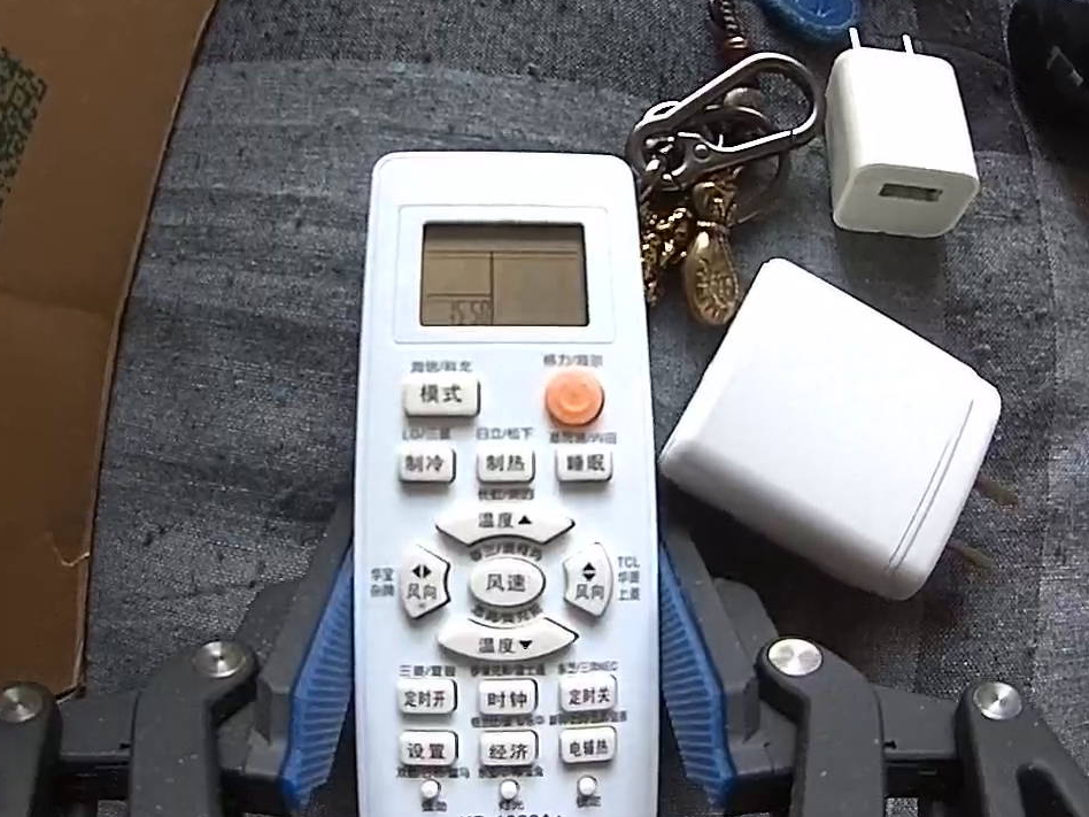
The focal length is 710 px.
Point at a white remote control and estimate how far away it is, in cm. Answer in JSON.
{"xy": [506, 438], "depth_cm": 10.4}
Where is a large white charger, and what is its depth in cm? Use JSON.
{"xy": [831, 428], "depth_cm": 10.2}
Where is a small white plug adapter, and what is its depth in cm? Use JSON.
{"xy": [901, 157], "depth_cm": 11.1}
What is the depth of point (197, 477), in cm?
12.3
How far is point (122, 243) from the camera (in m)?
0.127
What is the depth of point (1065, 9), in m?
0.110
